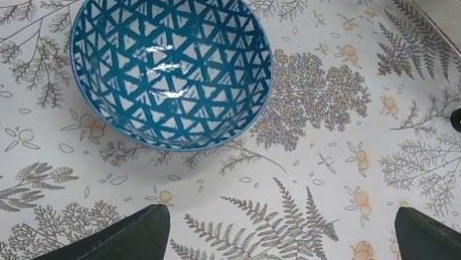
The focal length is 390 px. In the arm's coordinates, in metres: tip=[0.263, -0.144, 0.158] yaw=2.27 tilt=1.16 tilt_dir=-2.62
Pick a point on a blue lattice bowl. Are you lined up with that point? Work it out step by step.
Blue lattice bowl: pixel (170, 54)
Where the gripper would land, going straight down: (208, 238)
Error right in the image ≈ -0.038 m
Error up in the image ≈ 0.126 m
Image right, in the arm's axes = (cos(yaw), sin(yaw)) = (cos(2.27), sin(2.27)) = (-0.644, 0.765)
Image up, in the arm's axes = (-sin(yaw), cos(yaw)) = (-0.765, -0.644)
Move = error right × image right + error up × image up = -0.038 × (-0.644, 0.765) + 0.126 × (-0.765, -0.644) = (-0.072, -0.110) m
Goal = tip + move = (0.263, -0.144) + (-0.072, -0.110) = (0.191, -0.254) m
Length of the move = √((-0.072)² + (-0.110)²) = 0.131 m
Lined up (within 0.02 m)? 0.131 ≥ 0.02, so no
